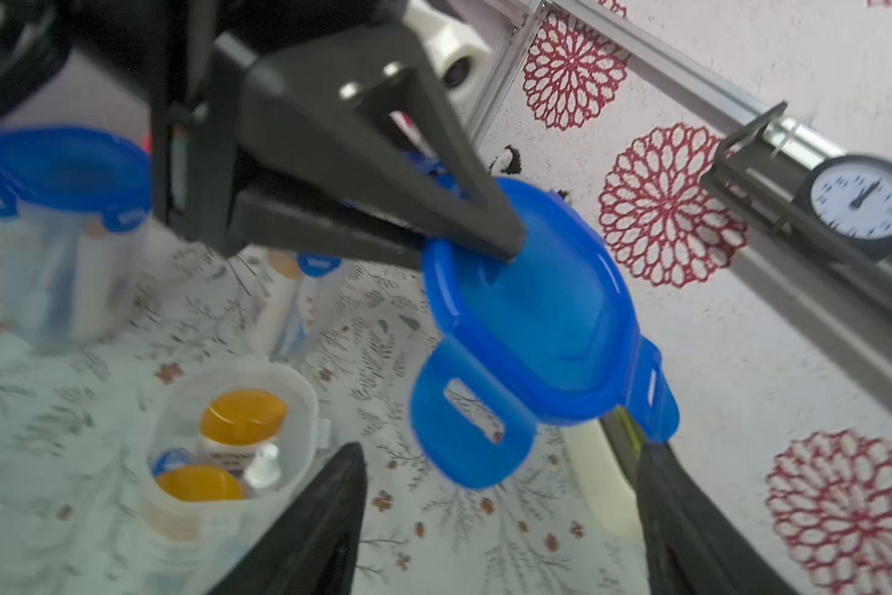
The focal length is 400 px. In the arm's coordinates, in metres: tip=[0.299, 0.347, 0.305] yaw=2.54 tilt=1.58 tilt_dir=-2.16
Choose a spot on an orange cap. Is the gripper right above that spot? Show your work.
Orange cap: at (243, 417)
Spot straight below the gripper: (504, 468)
Gap right in the image ≈ -0.090 m
Gap up in the image ≈ 0.102 m
Image right, in the arm's axes = (cos(yaw), sin(yaw)) = (cos(2.54), sin(2.54)) = (-0.824, 0.566)
Image up, in the arm's axes = (-sin(yaw), cos(yaw)) = (-0.566, -0.824)
Move = gap right × image right + gap up × image up = -0.090 × (-0.824, 0.566) + 0.102 × (-0.566, -0.824) = (0.016, -0.135) m
Target = tip + move = (0.299, 0.347) + (0.016, -0.135) = (0.315, 0.212) m
Distance to move = √(0.016² + (-0.135)²) = 0.136 m
Lined up (within 0.02 m)? 0.136 ≥ 0.02, so no
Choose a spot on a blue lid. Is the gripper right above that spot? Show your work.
Blue lid: at (70, 168)
Spot straight below the gripper: (504, 468)
Gap right in the image ≈ -0.263 m
Gap up in the image ≈ 0.192 m
Image right, in the arm's axes = (cos(yaw), sin(yaw)) = (cos(2.54), sin(2.54)) = (-0.824, 0.566)
Image up, in the arm's axes = (-sin(yaw), cos(yaw)) = (-0.566, -0.824)
Move = gap right × image right + gap up × image up = -0.263 × (-0.824, 0.566) + 0.192 × (-0.566, -0.824) = (0.108, -0.307) m
Target = tip + move = (0.299, 0.347) + (0.108, -0.307) = (0.407, 0.040) m
Distance to move = √(0.108² + (-0.307)²) = 0.325 m
Lined up (within 0.02 m)? 0.325 ≥ 0.02, so no
